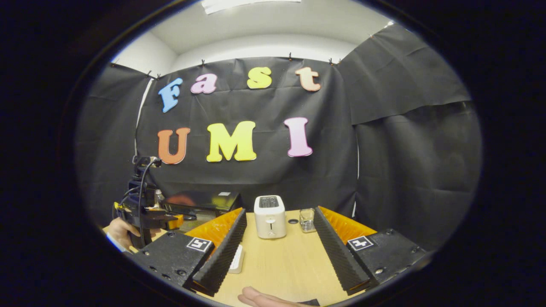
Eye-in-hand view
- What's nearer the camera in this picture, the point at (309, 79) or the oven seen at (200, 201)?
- the oven seen at (200, 201)
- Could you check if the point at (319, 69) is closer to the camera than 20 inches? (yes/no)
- no
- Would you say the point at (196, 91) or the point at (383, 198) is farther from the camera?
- the point at (196, 91)
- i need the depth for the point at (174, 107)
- 32.2 inches
